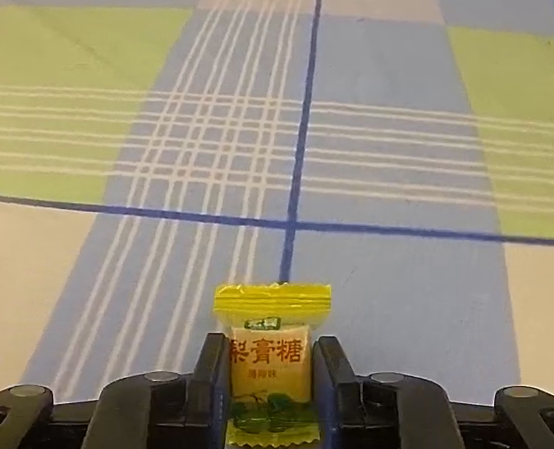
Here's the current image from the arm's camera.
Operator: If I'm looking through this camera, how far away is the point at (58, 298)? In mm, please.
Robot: 192 millimeters
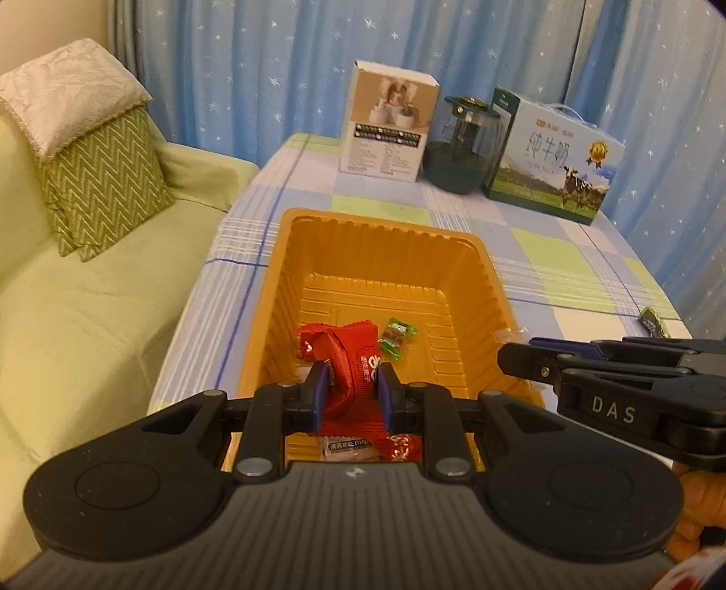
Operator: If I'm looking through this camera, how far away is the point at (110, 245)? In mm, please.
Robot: 796 millimeters
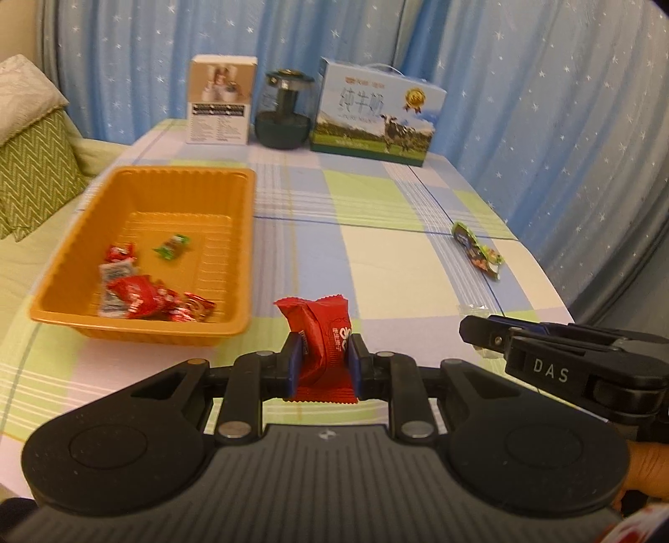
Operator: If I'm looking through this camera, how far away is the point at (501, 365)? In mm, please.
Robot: 319 millimeters
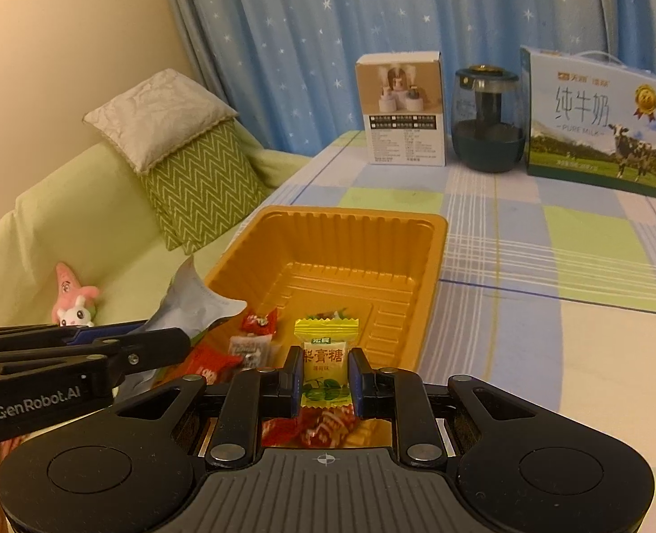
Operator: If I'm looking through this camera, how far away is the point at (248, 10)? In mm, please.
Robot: 907 millimeters
